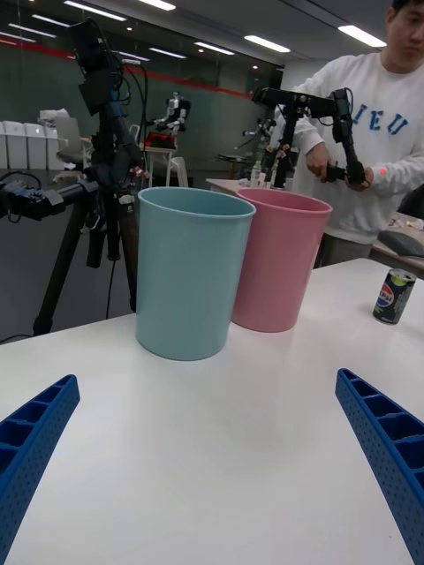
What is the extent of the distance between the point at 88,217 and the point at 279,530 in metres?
0.512

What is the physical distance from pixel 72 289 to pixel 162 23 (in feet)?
12.690

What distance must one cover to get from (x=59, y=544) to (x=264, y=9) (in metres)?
4.933

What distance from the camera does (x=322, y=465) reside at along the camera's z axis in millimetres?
367

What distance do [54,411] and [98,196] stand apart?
0.504 m

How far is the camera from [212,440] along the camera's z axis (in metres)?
0.370

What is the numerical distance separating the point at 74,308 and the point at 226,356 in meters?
1.587

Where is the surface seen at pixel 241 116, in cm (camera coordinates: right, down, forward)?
(46.4, -253.2, 519.5)

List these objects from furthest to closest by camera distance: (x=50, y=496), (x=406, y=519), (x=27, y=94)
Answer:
1. (x=27, y=94)
2. (x=50, y=496)
3. (x=406, y=519)

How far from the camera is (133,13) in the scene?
405.0 centimetres

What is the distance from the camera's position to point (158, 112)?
4.720m

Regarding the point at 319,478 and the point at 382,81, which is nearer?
the point at 319,478

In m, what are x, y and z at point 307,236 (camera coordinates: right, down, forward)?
(0.140, -0.070, 0.501)

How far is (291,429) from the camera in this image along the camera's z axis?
401 millimetres

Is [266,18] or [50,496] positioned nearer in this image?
[50,496]

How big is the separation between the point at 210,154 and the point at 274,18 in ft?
5.914

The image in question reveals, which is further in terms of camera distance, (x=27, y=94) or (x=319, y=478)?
(x=27, y=94)

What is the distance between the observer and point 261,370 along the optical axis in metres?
0.489

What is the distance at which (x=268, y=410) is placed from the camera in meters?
0.421

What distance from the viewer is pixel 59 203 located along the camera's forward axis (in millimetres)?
517

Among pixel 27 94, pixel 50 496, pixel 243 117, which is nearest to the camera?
pixel 50 496

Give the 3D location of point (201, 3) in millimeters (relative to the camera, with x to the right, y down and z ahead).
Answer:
(-101, -3182, 3897)

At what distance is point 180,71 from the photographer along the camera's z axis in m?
4.628
